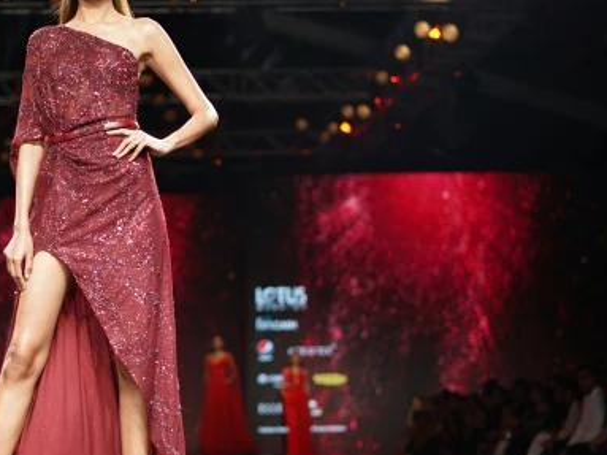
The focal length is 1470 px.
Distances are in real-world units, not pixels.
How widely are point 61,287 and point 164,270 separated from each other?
0.24 m

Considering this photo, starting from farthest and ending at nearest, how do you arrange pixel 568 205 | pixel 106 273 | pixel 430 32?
pixel 568 205 → pixel 430 32 → pixel 106 273

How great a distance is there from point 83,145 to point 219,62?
33.9 feet

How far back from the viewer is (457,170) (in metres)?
15.4

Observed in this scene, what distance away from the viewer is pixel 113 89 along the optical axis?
3.18m

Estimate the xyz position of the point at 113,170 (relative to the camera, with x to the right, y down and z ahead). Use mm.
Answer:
(-412, -124, 3169)

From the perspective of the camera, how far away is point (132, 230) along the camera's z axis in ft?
10.4

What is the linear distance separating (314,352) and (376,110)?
287 centimetres

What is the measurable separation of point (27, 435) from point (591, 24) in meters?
8.59

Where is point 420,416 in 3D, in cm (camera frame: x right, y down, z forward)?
(105, 170, 1340)

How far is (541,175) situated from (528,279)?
3.54 feet

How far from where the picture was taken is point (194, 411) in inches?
621

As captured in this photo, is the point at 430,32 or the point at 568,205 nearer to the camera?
the point at 430,32

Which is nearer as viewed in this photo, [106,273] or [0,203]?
[106,273]

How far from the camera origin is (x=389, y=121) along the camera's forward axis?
555 inches

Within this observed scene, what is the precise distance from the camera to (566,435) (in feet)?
31.2

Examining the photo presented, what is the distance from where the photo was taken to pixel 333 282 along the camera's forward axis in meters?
15.5

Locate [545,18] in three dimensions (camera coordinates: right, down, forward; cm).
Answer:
(176, -152, 1084)

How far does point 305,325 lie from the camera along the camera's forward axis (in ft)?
50.3

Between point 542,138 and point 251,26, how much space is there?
4.59 m

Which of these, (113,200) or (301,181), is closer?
(113,200)

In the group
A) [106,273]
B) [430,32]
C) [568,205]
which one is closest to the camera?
[106,273]

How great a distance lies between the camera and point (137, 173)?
319 centimetres
